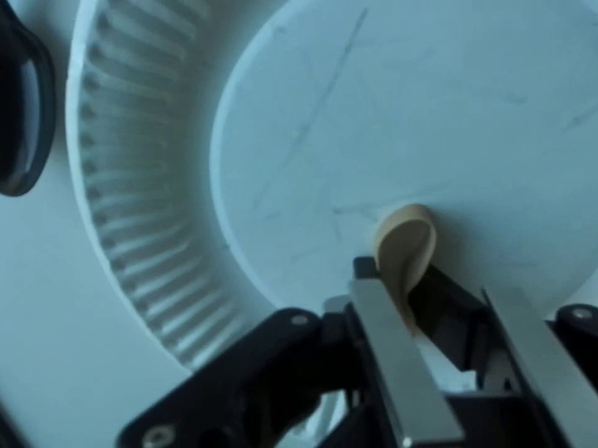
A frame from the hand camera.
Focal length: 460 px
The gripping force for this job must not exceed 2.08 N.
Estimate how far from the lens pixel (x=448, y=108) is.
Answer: 142 mm
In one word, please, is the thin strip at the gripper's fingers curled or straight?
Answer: Curled
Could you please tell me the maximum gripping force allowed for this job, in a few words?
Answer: 2.08 N
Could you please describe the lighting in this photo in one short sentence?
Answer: The lighting is rather dim with a bluish tint.
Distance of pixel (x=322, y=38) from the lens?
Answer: 140 mm
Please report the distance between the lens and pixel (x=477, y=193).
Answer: 152 mm
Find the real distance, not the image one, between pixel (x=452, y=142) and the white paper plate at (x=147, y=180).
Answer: 106 mm
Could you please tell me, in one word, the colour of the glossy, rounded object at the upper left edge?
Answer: Black
